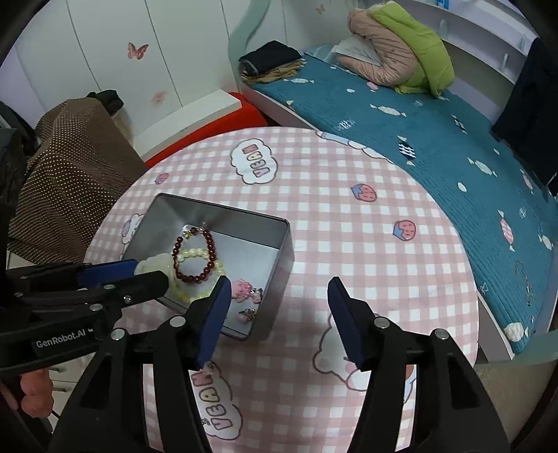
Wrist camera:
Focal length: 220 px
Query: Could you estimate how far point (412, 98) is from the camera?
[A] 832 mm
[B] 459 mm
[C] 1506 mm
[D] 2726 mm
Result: [A]
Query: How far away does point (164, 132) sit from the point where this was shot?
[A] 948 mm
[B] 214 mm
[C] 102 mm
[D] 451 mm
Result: [A]
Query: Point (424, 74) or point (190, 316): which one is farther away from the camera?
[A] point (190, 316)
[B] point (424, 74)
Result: [B]
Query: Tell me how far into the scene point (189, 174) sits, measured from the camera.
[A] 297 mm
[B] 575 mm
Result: [A]
